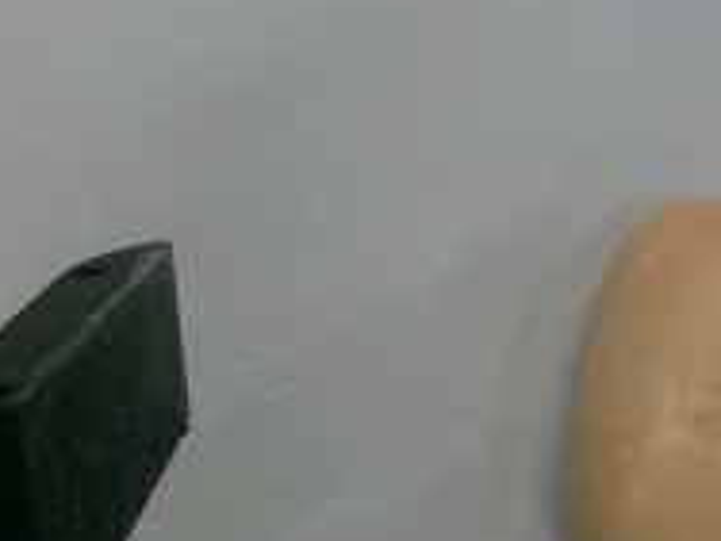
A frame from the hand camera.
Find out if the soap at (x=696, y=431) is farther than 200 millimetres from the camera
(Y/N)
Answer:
N
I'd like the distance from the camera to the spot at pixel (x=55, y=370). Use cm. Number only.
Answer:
7.7
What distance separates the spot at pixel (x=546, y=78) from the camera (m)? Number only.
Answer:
0.216
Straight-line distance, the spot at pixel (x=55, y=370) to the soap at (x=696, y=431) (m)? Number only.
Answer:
0.116
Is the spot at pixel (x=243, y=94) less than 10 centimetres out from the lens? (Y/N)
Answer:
N
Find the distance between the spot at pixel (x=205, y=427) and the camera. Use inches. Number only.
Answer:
7.1
